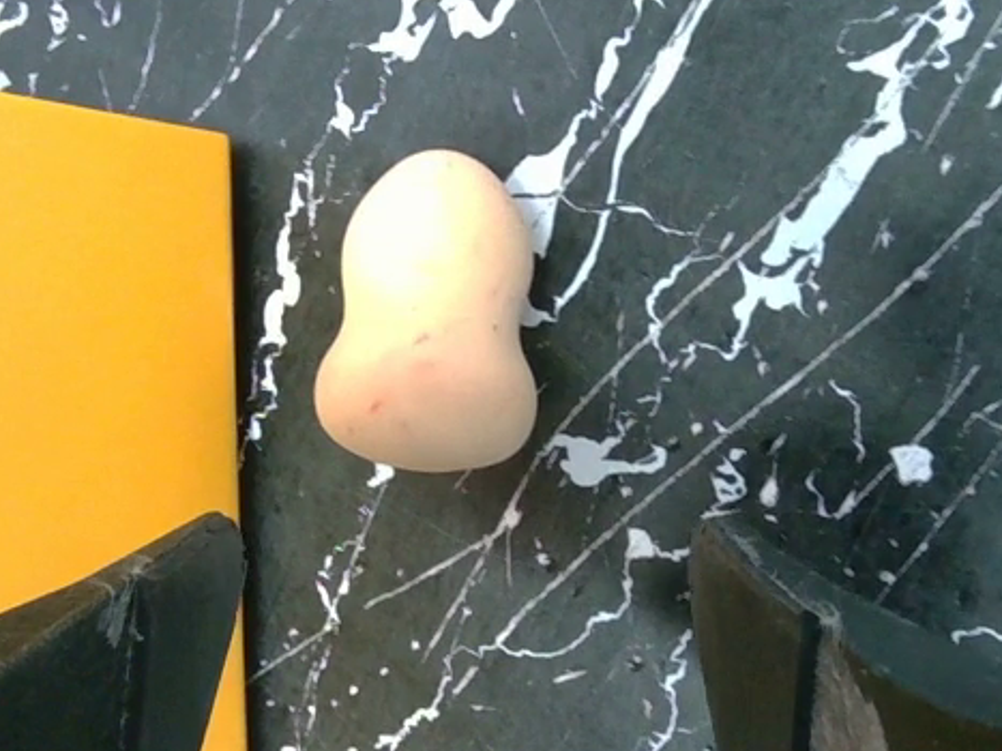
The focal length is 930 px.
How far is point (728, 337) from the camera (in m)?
0.158
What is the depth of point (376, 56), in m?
0.182
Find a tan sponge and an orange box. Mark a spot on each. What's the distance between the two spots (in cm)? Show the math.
Tan sponge: pixel (430, 312), depth ≈ 15.0 cm
Orange box: pixel (48, 329), depth ≈ 16.0 cm
Offset across the image ≈ 6.7 cm
Depth offset = 16.0 − 15.0 = 1.0 cm
Distance = √(offset across the image² + depth offset²) = √(6.7² + 1.0²) = 6.8 cm
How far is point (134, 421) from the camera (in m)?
0.179
